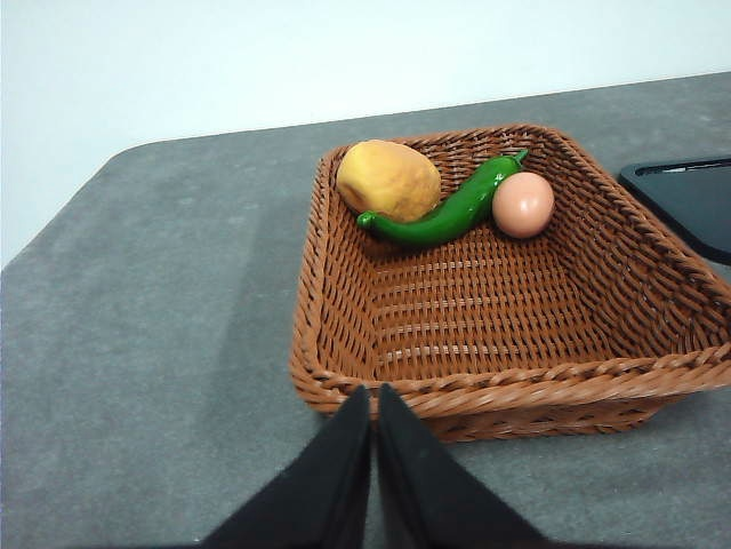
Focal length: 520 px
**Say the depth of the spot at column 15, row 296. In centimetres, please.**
40.2 cm

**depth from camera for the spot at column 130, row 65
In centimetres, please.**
64.7 cm

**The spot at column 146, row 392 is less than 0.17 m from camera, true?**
no

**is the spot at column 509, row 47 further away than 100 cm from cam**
no

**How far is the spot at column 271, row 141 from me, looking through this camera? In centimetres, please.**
66.6 cm

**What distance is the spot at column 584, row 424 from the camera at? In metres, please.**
0.239 m

